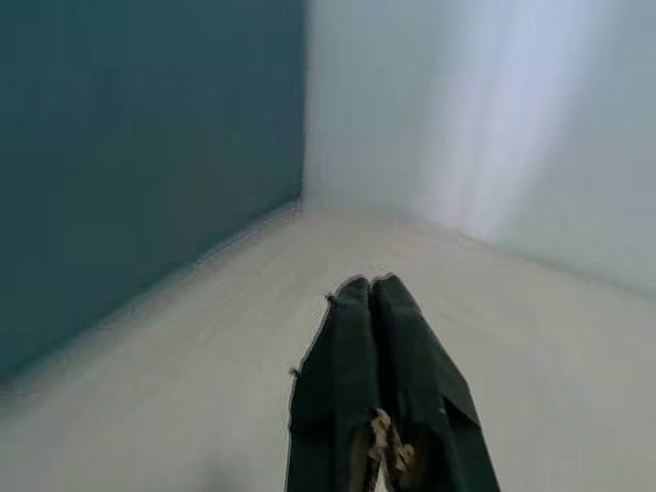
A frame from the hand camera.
range to the spot at [353, 157] (centimeters) = 84
the spot at [372, 213] depth estimate (centimeters) = 86
distance camera to the spot at [452, 260] (centimeters) = 79
the spot at [361, 345] or the spot at [313, 259] in front = spot at [361, 345]
